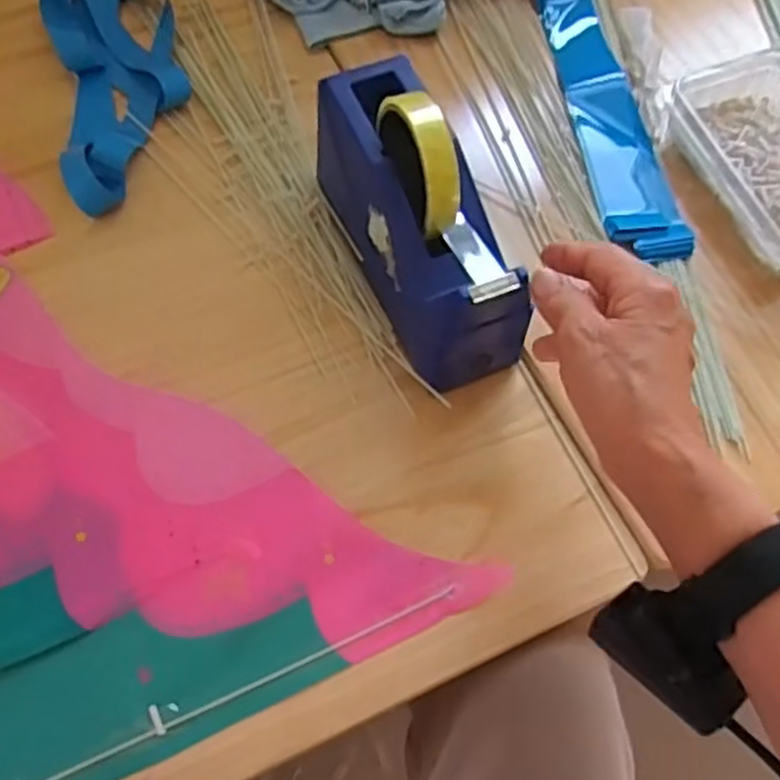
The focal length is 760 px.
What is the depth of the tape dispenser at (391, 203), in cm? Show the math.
Endpoints: (342, 71), (494, 374)
True size ≈ 22.2 cm
Apparent size = sqrt((494 - 342)^2 + (374 - 71)^2) = 339 px
Distance from the camera = focal length * true size / apparent size = 760 * 22.2 / 339 = 49.8 cm
